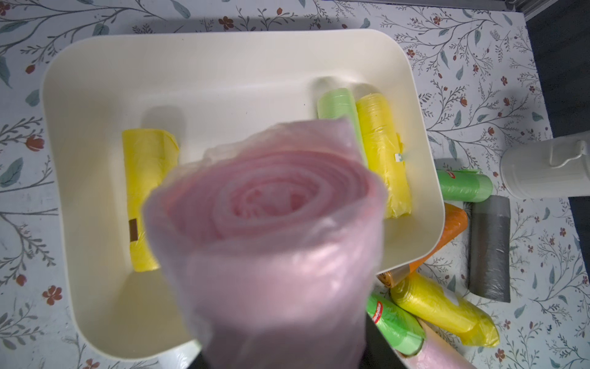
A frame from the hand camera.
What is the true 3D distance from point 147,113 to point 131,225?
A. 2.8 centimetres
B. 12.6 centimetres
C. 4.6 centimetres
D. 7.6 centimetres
B. 12.6 centimetres
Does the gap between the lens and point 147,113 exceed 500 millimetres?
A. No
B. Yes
A. No
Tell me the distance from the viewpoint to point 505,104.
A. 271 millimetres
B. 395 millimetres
B. 395 millimetres
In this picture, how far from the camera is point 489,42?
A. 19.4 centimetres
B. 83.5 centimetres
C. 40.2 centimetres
C. 40.2 centimetres
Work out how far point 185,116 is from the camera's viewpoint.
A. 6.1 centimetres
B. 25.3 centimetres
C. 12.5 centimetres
B. 25.3 centimetres
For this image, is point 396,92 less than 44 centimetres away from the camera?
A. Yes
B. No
A. Yes
